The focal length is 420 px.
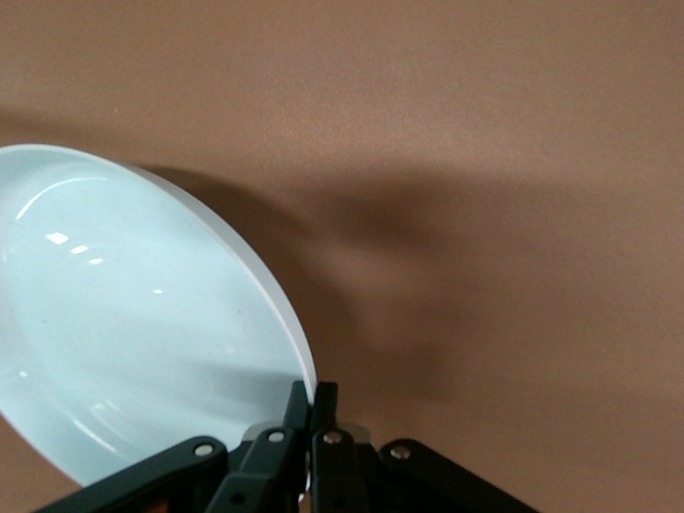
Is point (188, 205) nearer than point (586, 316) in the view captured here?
Yes

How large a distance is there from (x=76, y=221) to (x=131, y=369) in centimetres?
7.2

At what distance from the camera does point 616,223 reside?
17.0cm

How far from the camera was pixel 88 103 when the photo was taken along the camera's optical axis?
7.37 inches

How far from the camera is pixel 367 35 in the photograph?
0.551 ft

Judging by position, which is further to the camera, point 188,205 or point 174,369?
point 174,369

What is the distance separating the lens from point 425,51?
0.546 feet

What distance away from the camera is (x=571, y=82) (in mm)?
162

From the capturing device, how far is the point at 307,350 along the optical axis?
0.15 meters

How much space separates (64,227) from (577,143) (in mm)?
213

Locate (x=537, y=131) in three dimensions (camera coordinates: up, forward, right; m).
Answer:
(0.051, 0.167, 0.078)

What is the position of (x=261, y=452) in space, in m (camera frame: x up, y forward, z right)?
(-0.053, 0.112, -0.023)

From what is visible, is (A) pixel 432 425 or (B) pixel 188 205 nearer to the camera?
(B) pixel 188 205

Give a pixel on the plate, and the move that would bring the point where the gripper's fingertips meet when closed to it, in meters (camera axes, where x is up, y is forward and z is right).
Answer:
(127, 341), offset (0.022, 0.024, -0.088)

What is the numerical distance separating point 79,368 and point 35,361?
0.81 inches

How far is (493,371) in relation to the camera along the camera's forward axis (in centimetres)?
18.8

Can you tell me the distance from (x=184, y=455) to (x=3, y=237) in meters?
0.14

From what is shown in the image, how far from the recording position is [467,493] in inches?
3.71
